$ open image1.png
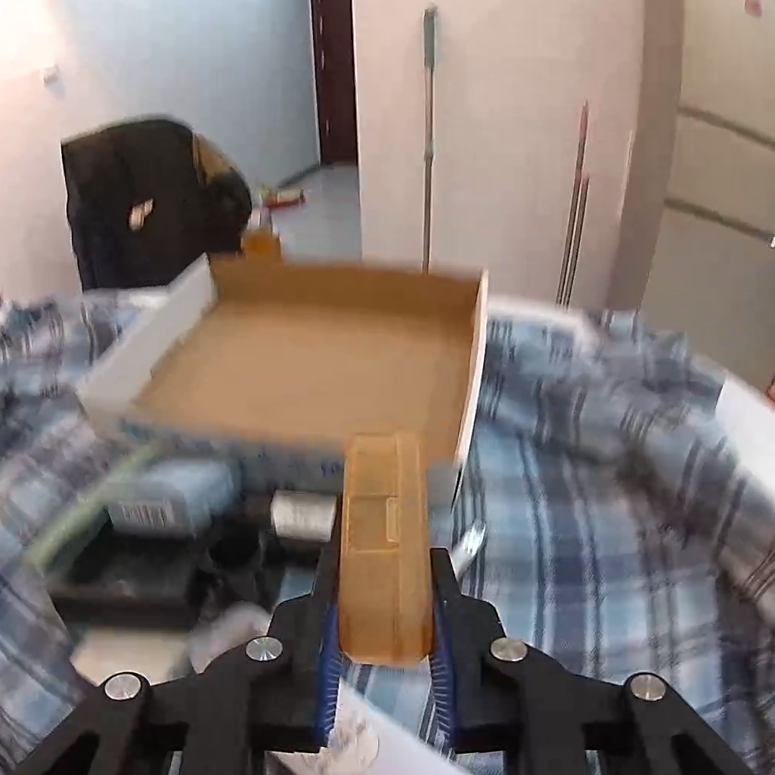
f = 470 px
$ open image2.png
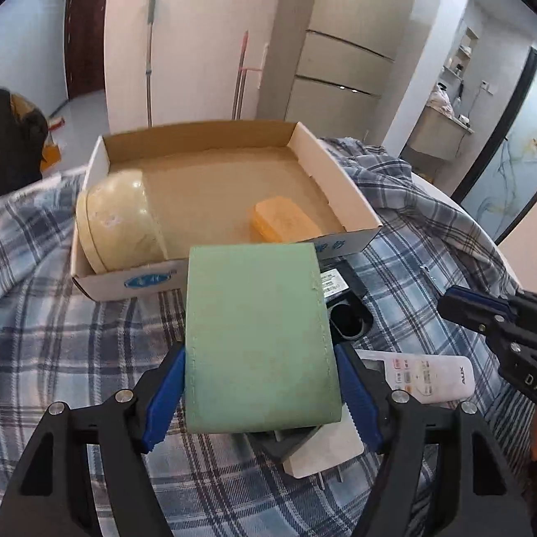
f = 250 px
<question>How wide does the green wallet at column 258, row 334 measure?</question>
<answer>About 6.9 centimeters.</answer>
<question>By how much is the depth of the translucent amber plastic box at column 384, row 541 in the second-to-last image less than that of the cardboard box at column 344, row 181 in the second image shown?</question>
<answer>13.0 centimeters.</answer>
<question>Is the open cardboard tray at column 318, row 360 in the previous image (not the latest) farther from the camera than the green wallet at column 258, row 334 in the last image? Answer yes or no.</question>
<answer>Yes.</answer>
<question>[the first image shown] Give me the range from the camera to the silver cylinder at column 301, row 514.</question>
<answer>About 22.2 centimeters.</answer>
